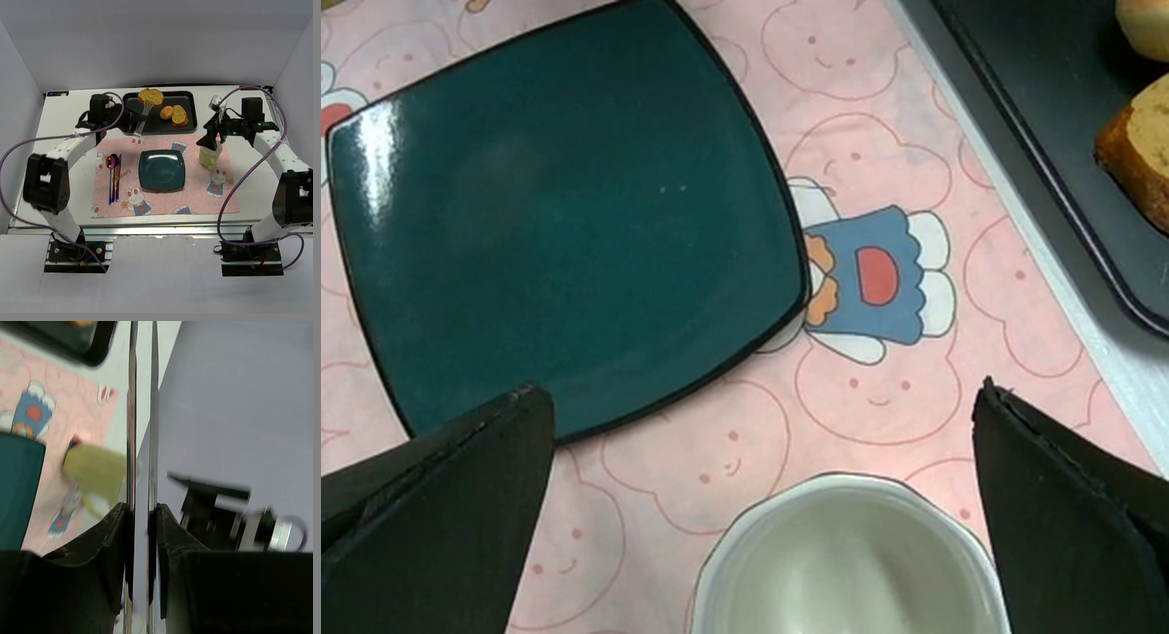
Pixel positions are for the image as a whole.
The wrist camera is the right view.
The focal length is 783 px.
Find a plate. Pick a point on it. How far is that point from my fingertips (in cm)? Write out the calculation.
Where the fingertips would meet: pixel (762, 404), depth ≈ 14.9 cm
Plate: pixel (556, 207), depth ≈ 34.0 cm
Forward = object depth - fingertip depth = 34.0 - 14.9 = 19.1 cm
Right of the fingertips ≈ -9.8 cm
Down from the fingertips ≈ -6.5 cm
Total distance = √(forward² + right² + down²) = √(19.1² + (-9.8)² + (-6.5)²) = 22.4 cm
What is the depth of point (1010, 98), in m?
0.333
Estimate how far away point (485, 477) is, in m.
0.117
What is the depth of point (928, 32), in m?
0.364
